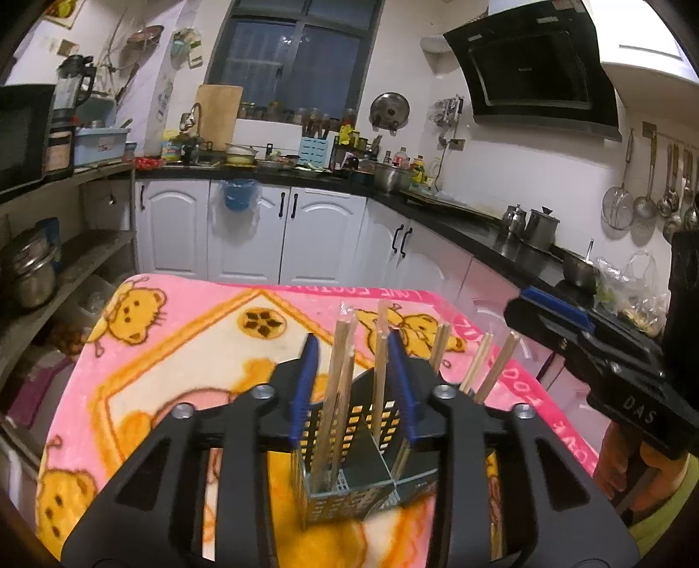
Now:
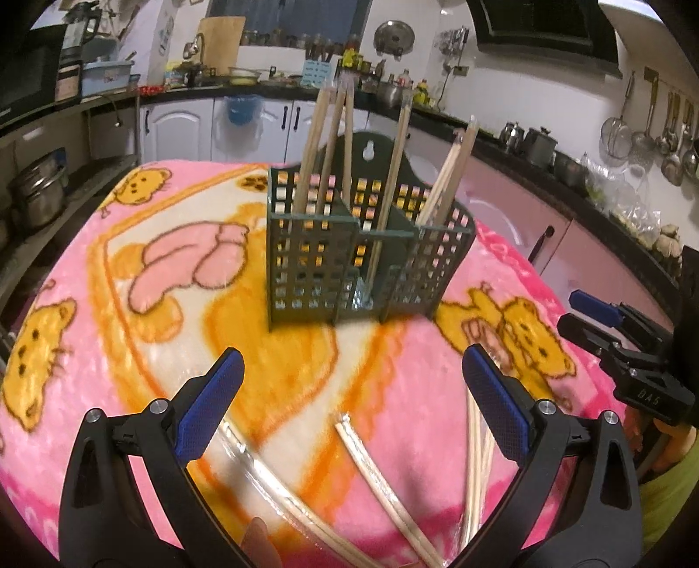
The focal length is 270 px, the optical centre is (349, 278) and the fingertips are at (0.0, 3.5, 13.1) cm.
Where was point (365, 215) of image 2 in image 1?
[386, 433]
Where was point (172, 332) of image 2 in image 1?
[208, 534]
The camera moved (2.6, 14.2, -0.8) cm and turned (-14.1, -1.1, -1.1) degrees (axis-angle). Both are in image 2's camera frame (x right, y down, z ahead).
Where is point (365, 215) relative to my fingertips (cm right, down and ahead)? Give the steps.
Match in image 1: (386, 433)
Lens distortion: too large to triangulate
Estimated depth ≈ 26.3 cm
Right of the camera = (x − centre x) × depth ÷ focal length = (365 − 349) × 26.3 ÷ 270 = 1.6 cm
Down from the camera = (y − centre y) × depth ÷ focal length = (215 − 278) × 26.3 ÷ 270 = -6.1 cm
Offset = (right, down, depth) − fingertips = (1.6, -6.1, 26.3) − (0.0, 3.5, 13.1) = (1.6, -9.6, 13.2) cm
If I closed now, would that point be between the fingertips? no
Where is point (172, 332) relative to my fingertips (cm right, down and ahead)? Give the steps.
Match in image 1: (208, 534)
Lens distortion: too large to triangulate
Estimated depth ≈ 19.5 cm
Right of the camera ≈ -15.4 cm
Down from the camera ≈ 4.7 cm
Offset = (right, down, depth) − fingertips = (-15.4, 4.7, 19.5) − (0.0, 3.5, 13.1) = (-15.4, 1.2, 6.4) cm
If I closed now, would that point be between the fingertips? no
